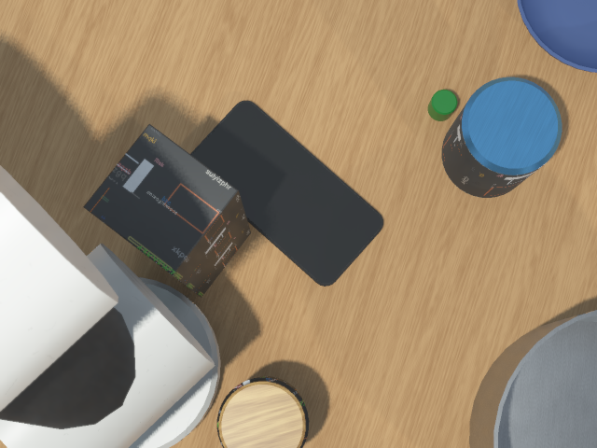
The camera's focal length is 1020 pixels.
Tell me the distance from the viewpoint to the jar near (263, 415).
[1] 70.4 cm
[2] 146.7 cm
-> [1]
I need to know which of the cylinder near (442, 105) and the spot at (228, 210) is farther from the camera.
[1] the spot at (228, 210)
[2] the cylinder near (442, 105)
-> [2]
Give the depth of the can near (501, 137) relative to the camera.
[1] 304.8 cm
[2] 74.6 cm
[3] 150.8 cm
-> [2]
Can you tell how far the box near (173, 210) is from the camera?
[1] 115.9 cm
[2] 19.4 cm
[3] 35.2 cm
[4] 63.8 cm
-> [4]
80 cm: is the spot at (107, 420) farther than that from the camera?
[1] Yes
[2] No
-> [2]
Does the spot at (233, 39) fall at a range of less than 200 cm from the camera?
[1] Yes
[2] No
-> [1]
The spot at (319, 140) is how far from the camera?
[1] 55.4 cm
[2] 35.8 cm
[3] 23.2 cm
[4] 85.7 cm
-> [4]
